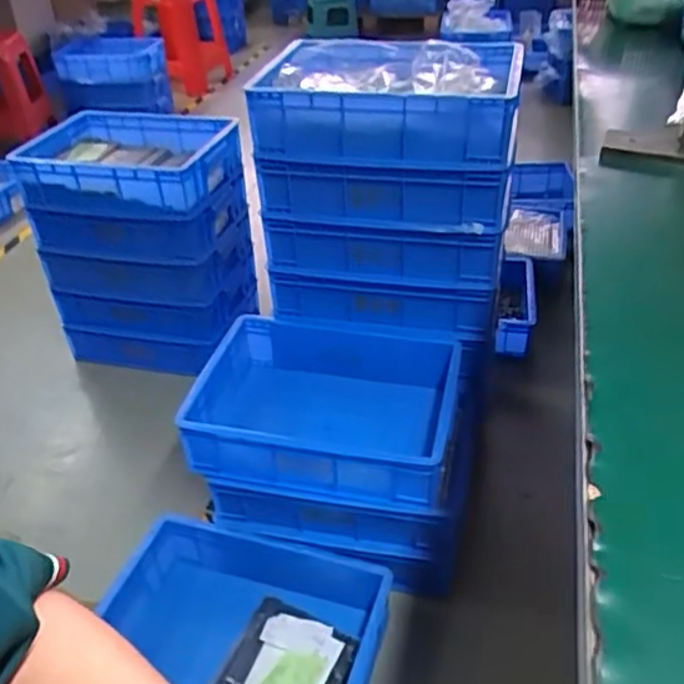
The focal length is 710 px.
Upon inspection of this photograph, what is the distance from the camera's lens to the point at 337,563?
112.7cm

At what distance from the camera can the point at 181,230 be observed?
4.714 feet

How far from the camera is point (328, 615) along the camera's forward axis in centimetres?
116.0

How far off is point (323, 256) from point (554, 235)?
848 millimetres

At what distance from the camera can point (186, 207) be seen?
141.3cm

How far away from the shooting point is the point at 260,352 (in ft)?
4.292

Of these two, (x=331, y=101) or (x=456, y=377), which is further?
(x=456, y=377)

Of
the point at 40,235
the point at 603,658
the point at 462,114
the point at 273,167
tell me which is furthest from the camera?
the point at 40,235

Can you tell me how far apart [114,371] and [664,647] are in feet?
5.275

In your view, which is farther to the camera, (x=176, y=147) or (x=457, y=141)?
(x=176, y=147)

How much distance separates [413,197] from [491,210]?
12.1 cm

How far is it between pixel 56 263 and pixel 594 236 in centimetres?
129.4

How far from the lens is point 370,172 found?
3.573 ft

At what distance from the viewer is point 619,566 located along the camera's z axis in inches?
13.15

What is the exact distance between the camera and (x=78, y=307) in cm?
163.1

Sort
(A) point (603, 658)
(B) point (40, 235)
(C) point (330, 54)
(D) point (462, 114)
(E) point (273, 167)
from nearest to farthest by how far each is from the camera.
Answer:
1. (A) point (603, 658)
2. (D) point (462, 114)
3. (E) point (273, 167)
4. (C) point (330, 54)
5. (B) point (40, 235)

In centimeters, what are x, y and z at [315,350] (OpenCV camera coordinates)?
(-4.9, 1.5, 129.3)

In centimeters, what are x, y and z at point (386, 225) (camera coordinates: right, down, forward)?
(7.1, -18.6, 113.4)

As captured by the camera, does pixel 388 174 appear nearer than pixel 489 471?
Yes

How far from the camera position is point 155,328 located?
63.57 inches

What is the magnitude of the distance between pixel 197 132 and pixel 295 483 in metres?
0.910

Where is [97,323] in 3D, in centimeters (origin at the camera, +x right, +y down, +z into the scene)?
(-56.4, -4.2, 164.3)

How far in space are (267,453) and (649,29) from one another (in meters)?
0.853
